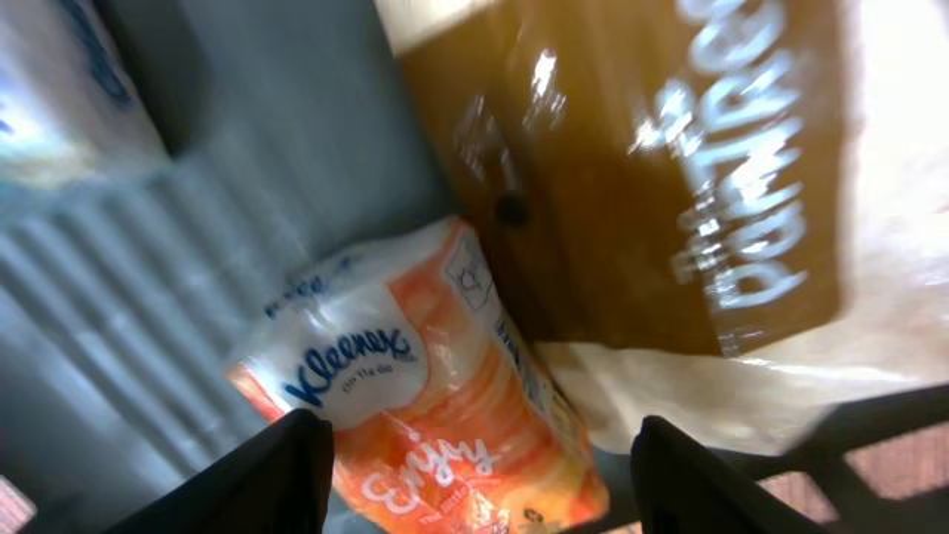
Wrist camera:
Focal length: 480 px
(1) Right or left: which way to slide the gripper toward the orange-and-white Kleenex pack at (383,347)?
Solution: left
